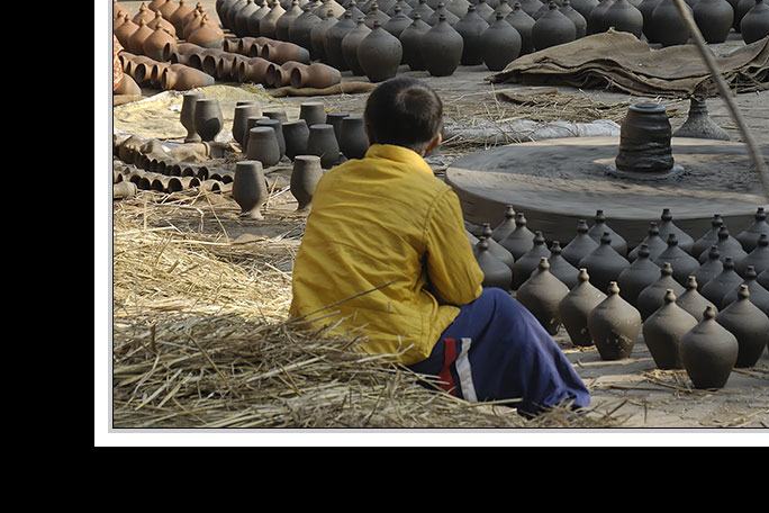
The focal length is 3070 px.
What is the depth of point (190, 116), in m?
14.258
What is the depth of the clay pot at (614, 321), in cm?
894.5
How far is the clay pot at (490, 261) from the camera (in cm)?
964.8
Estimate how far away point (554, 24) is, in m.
17.625
